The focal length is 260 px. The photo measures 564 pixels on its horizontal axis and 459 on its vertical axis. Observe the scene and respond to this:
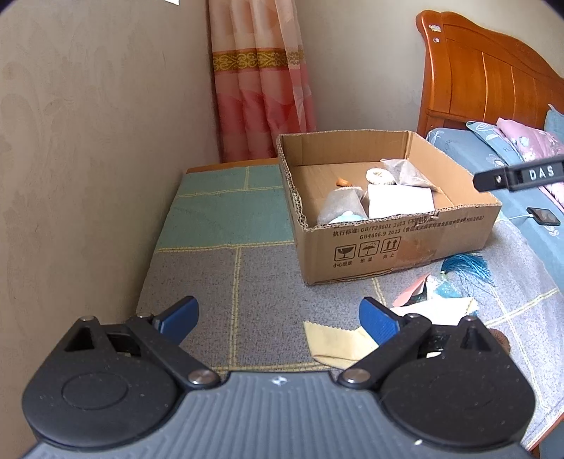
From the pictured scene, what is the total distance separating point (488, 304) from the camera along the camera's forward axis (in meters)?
0.22

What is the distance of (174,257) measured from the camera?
308 millimetres

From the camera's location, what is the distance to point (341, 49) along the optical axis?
3.157ft

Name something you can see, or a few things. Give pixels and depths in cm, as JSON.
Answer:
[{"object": "yellow cloth", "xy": [338, 343], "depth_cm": 21.3}, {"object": "grey pouch", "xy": [405, 173], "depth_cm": 35.0}, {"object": "cardboard box", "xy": [398, 244], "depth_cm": 24.2}, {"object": "white folded cloth", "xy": [400, 201], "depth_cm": 32.8}, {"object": "blue tassel", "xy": [465, 267], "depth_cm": 26.5}]

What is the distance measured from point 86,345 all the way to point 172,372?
0.147 ft

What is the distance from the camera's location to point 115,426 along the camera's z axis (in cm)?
3.7

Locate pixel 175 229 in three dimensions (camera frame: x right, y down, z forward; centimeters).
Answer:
(-14.5, -1.1, 35.0)

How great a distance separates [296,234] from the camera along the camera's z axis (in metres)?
0.27

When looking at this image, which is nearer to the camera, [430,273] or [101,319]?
[101,319]

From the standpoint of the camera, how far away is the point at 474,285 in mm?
246

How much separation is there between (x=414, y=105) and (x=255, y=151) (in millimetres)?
938

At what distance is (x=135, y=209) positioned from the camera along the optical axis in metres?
0.30

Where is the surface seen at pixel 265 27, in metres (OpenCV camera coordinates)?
(-0.041, -0.633, 0.609)

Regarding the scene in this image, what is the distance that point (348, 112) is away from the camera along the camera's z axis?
3.827 feet

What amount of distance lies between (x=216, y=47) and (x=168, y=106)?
1.378 feet

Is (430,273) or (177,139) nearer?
(430,273)

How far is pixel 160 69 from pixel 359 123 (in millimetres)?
1089

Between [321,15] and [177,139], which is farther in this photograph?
[321,15]
